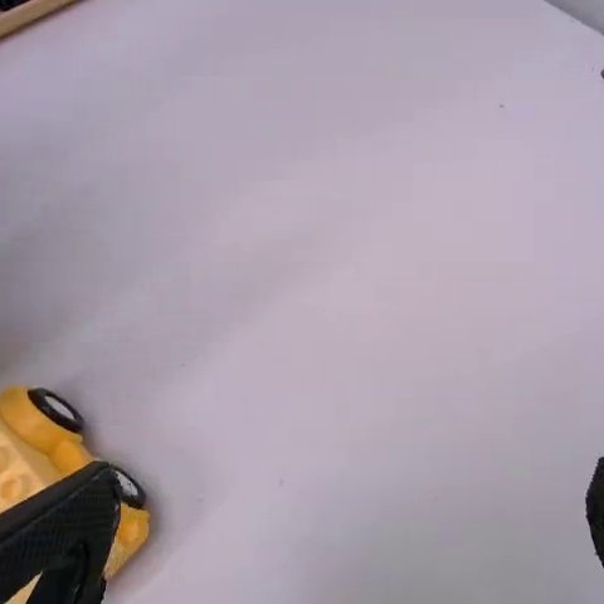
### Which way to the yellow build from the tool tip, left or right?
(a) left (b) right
a

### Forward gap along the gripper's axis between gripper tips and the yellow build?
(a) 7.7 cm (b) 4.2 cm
a

